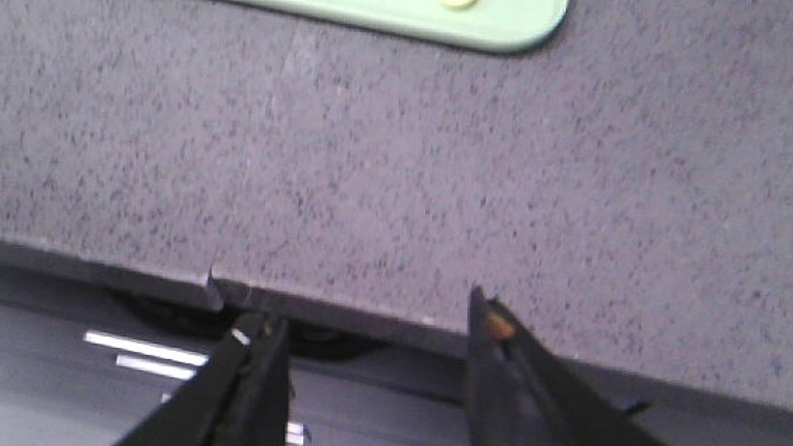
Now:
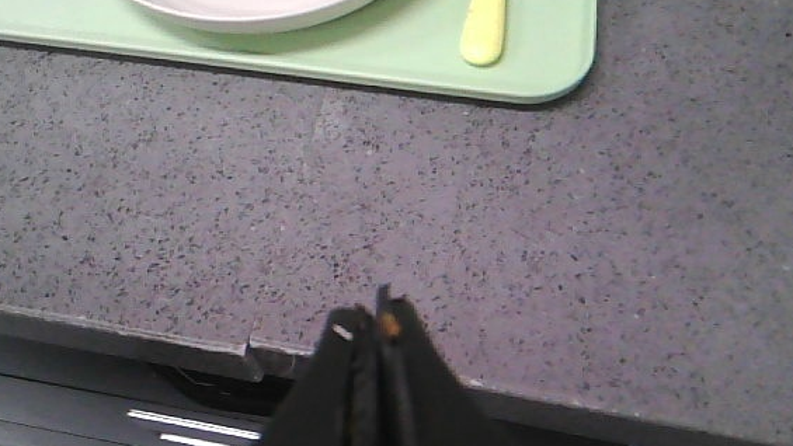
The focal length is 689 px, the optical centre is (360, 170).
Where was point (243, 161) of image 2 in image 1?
[211, 92]
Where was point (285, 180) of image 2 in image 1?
[253, 113]
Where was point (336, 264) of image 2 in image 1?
[300, 200]
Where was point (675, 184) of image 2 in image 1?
[633, 139]
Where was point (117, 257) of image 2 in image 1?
[80, 181]
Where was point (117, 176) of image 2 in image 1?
[81, 98]
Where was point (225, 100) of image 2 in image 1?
[194, 26]
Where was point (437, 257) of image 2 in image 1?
[399, 199]
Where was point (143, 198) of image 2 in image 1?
[108, 123]
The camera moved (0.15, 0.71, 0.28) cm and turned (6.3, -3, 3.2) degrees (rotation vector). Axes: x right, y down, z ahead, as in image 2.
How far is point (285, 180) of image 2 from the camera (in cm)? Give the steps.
In image 1: (253, 113)
Lens distortion: small
With the camera's turn undone = (253, 113) rotated by (-6.3, 3, -3.2) degrees = (289, 194)
Shift in y = 194 - 180 = 14 px
Pixels from centre = 194 - 170 = 24 px
Depth = (focal length * move down - pixels from centre * move ahead) / shift = (689 * 0.71 - 24 * 0.28) / 14 = (489.19 - 6.72) / 14 = 482.47 / 14 = 34.5 cm
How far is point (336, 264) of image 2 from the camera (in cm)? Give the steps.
In image 1: (300, 200)
Lens distortion: small
With the camera's turn undone = (300, 200) rotated by (-6.3, 3, -3.2) degrees = (340, 279)
Shift in y = 279 - 264 = 15 px
Pixels from centre = 279 - 170 = 109 px
Depth = (focal length * move down - pixels from centre * move ahead) / shift = (689 * 0.71 - 109 * 0.28) / 15 = (489.19 - 30.52) / 15 = 458.67 / 15 = 30.6 cm
